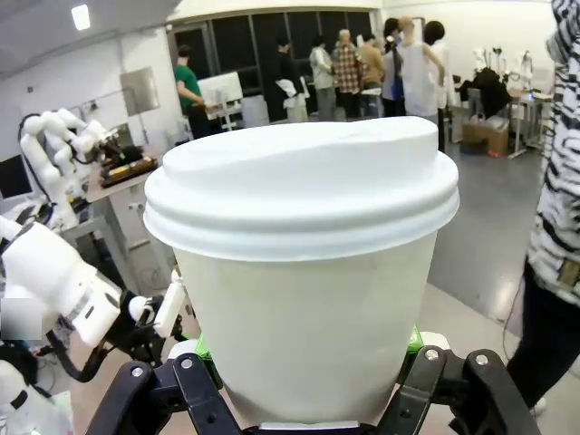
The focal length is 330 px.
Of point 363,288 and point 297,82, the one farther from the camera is point 297,82.
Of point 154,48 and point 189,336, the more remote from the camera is point 154,48.
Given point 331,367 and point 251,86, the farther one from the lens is point 251,86.
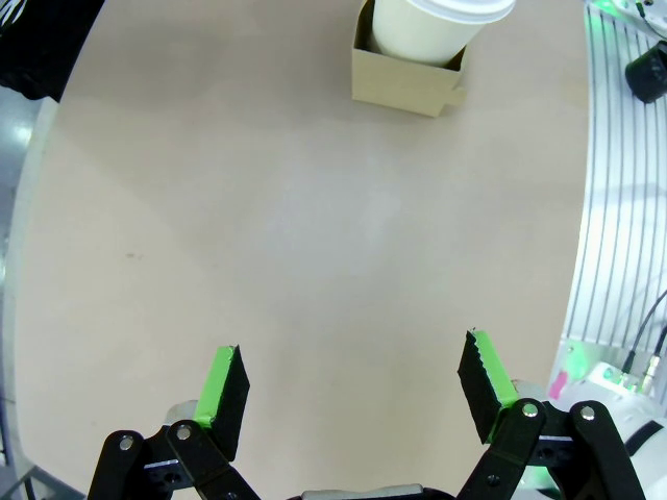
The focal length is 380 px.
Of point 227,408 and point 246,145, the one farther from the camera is point 246,145.
